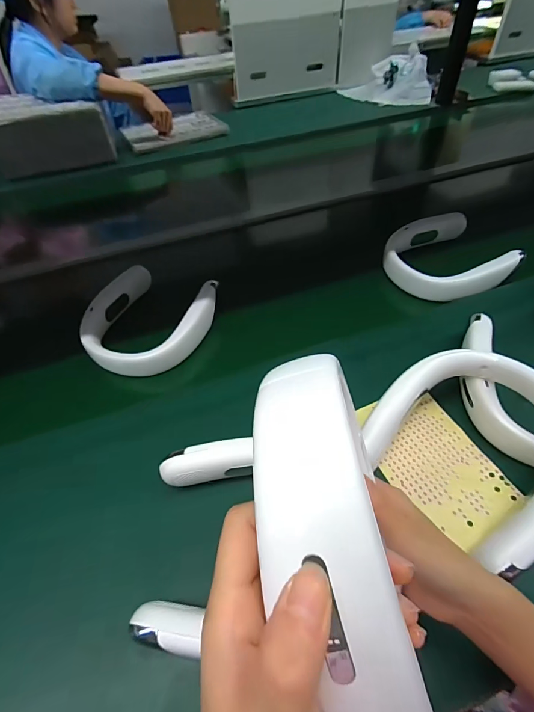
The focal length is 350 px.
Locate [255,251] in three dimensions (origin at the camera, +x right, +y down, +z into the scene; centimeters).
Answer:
(-6.1, -57.0, 193.0)

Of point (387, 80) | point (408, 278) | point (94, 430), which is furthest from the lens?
point (387, 80)

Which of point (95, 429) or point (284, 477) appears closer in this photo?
point (284, 477)

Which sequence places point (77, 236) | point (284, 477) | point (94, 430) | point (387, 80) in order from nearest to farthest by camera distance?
point (284, 477)
point (94, 430)
point (387, 80)
point (77, 236)

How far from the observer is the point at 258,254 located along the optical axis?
194.8 cm

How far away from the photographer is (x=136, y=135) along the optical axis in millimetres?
1211

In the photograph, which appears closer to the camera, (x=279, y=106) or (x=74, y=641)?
(x=74, y=641)

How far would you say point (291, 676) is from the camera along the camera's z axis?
10.1cm

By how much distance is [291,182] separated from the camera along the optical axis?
164.2 cm

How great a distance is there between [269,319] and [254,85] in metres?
1.242

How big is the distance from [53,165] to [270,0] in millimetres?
931

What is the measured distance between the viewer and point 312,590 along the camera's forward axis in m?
0.116

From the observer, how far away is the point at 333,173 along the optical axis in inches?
63.42

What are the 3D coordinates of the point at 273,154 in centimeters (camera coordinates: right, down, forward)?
(2.8, -88.8, 155.9)

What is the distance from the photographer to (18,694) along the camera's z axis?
33.4 cm

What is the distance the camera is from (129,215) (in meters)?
1.398

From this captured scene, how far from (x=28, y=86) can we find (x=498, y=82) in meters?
1.634

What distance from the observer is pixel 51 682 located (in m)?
0.350

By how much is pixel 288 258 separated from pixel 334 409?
199.6 centimetres

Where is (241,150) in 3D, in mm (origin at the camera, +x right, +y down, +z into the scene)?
(-109, -880, 1513)

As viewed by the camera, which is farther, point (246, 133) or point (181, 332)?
point (246, 133)

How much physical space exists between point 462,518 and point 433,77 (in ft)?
5.167

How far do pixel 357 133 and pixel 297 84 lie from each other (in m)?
0.309
